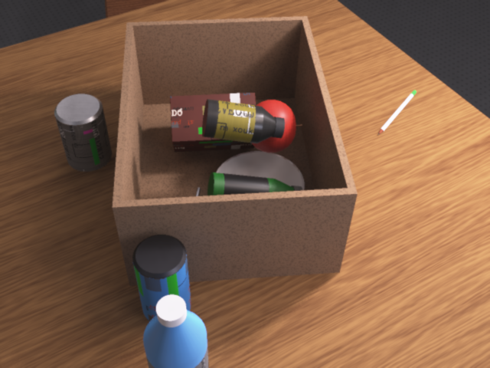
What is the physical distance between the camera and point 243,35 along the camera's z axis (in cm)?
103.1

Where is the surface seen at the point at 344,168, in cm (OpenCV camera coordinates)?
(12.7, -2.0, 78.6)

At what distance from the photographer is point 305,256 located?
0.845 meters

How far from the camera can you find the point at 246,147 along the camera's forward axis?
3.414ft

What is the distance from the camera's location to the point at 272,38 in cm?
104.1

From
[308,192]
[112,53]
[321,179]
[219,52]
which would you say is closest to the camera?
[308,192]

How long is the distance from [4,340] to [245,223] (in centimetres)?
35.1

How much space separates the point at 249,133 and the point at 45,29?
1.984m

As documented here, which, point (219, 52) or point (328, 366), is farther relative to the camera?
point (219, 52)

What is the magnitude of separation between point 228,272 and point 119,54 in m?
0.584

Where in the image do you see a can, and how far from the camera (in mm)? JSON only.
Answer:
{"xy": [83, 132], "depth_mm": 941}

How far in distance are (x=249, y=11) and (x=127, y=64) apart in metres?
0.501

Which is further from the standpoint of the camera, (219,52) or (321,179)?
(219,52)

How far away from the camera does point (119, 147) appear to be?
805 mm

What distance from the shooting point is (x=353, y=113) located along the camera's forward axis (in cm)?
111.8

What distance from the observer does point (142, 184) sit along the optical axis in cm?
98.8

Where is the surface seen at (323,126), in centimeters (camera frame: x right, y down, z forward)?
(11.4, -8.4, 89.0)

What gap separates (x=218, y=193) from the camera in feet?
2.831
